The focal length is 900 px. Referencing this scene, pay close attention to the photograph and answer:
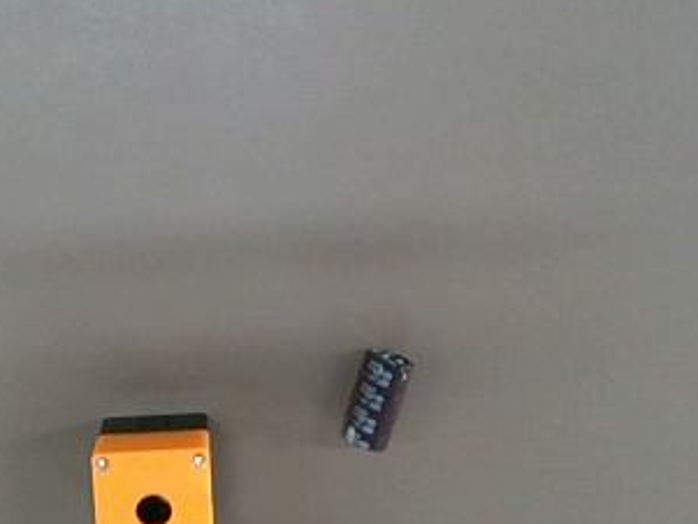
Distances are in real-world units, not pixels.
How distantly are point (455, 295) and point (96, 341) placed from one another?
0.238 m

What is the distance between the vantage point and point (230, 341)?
1.928ft

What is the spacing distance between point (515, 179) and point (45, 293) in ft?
1.028

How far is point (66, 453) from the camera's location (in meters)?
0.584

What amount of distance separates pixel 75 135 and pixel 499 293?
0.294 metres

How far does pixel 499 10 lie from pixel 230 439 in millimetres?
328

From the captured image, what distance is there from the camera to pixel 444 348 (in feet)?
2.009

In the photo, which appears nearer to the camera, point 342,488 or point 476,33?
point 476,33

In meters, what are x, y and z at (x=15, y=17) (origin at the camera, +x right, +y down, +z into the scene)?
(-0.205, -0.151, 0.526)

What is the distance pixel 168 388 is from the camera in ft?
1.925

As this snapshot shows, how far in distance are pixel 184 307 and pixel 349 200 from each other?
0.127m

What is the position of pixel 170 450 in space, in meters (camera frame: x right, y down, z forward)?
(-0.108, 0.114, 0.535)

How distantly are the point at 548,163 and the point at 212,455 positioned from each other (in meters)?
0.293

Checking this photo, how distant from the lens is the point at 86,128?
1.793 feet

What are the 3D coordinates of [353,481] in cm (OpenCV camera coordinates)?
(0.2, 14.9, 62.0)

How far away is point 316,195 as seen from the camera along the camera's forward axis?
579mm

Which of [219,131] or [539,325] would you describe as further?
[539,325]

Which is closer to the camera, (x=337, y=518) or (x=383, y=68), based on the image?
(x=383, y=68)

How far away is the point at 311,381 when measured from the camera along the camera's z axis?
1.975 feet

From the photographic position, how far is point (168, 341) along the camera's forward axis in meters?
0.581

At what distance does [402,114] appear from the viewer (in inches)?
22.75
